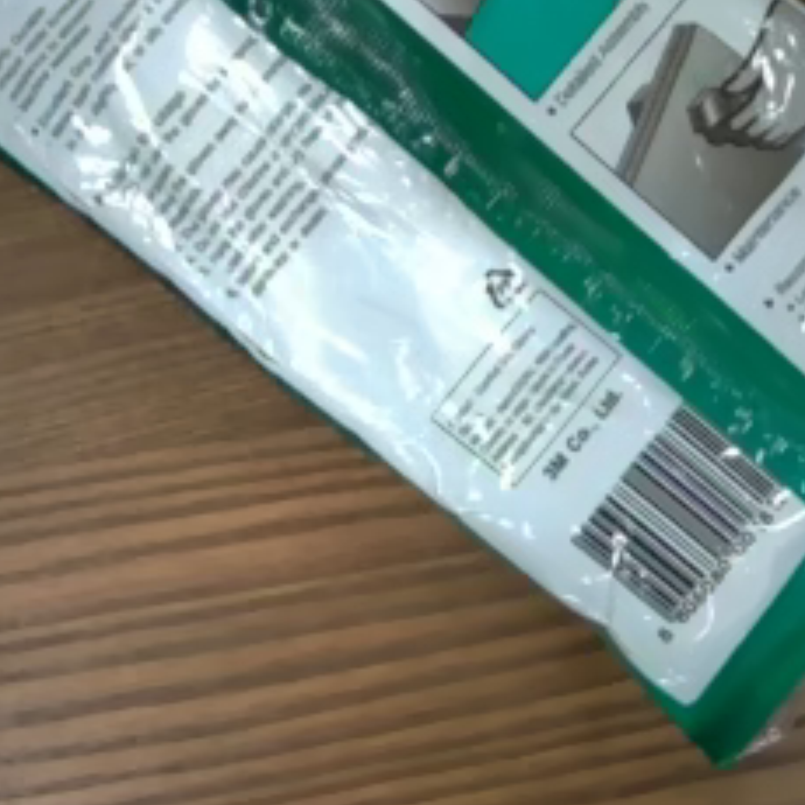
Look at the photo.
<question>Which side of the image is free of the barcode, right or left?</question>
<answer>Left.</answer>
<question>From which side should air be blown at the green packet seen at <649, 267> to move it toward the photo's middle, left or right?</question>
<answer>Right.</answer>
<question>Suppose the picture is shown in a mirror. Does the green packet seen at <649, 267> then appear on the left?</question>
<answer>Yes.</answer>
<question>If the photo is cropped starting at the lower edge, would the barcode be removed before the green packet seen at <649, 267>?</question>
<answer>Yes.</answer>
